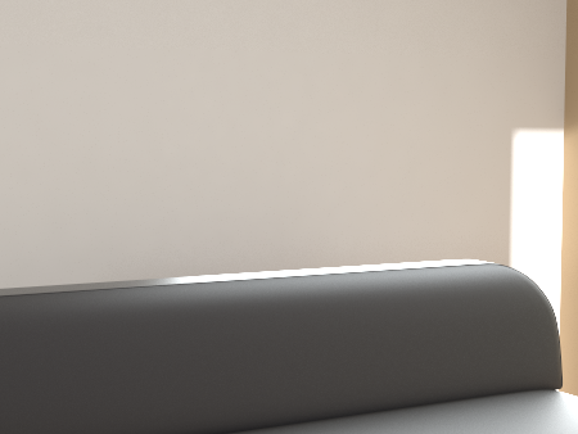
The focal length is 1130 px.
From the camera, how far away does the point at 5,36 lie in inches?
145

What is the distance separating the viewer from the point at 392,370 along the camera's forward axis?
3.24m

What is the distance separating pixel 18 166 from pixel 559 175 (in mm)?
2375

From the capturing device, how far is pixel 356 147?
437 centimetres

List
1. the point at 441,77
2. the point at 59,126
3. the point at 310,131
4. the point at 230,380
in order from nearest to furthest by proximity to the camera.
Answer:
the point at 230,380
the point at 59,126
the point at 310,131
the point at 441,77

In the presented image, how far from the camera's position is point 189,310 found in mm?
3048

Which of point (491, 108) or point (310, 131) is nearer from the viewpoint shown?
point (310, 131)

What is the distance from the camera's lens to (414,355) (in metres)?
3.30

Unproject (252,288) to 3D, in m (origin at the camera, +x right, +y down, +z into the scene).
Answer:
(-0.10, 0.20, 3.19)

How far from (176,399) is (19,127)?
126 cm

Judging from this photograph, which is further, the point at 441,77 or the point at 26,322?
the point at 441,77

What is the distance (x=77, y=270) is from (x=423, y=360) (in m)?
1.26

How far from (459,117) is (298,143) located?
2.51ft

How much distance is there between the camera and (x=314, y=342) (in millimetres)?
3166

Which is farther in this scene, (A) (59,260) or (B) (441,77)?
(B) (441,77)

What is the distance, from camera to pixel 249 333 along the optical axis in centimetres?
309

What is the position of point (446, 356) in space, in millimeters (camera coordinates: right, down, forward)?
(466, 412, 3351)

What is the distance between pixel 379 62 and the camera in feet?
14.4

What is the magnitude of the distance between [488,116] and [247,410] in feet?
7.04

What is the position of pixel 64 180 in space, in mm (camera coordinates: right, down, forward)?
(-750, -124, 3806)

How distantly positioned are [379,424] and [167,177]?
4.41ft

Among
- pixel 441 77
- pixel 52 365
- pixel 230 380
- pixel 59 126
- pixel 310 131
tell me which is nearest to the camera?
pixel 52 365

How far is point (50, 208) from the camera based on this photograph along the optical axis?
3.79 m
